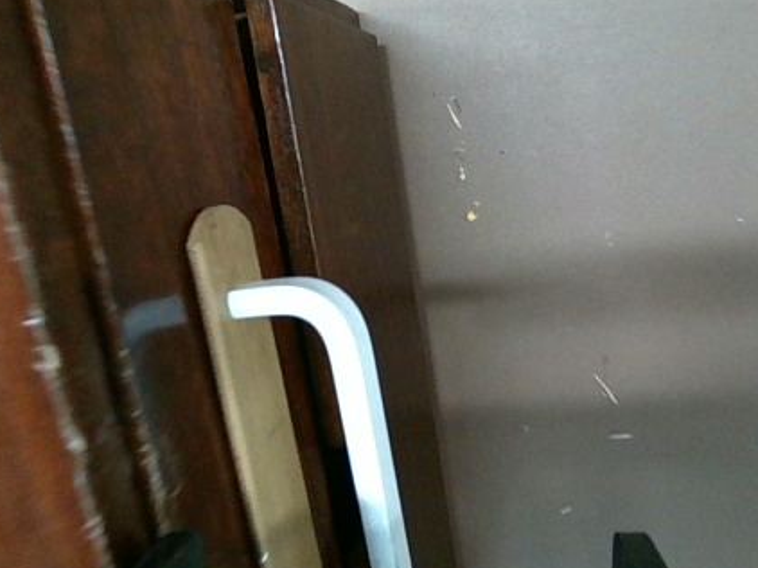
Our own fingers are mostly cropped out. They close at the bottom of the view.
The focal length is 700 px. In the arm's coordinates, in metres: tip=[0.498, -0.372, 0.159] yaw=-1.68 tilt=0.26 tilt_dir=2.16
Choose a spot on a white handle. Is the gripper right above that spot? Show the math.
White handle: at (313, 301)
Where the gripper would land: (502, 329)
Gap right in the image ≈ -0.023 m
Gap up in the image ≈ 0.057 m
Image right, in the arm's axes = (cos(yaw), sin(yaw)) = (cos(-1.68), sin(-1.68)) = (-0.109, -0.994)
Image up, in the arm's axes = (-sin(yaw), cos(yaw)) = (0.994, -0.109)
Move = gap right · image right + gap up · image up = -0.023 · (-0.109, -0.994) + 0.057 · (0.994, -0.109) = (0.059, 0.017) m
Goal = tip + move = (0.498, -0.372) + (0.059, 0.017) = (0.557, -0.355) m
Distance to move = √(0.059² + 0.017²) = 0.061 m
Lined up (within 0.02 m)? 0.061 ≥ 0.02, so no
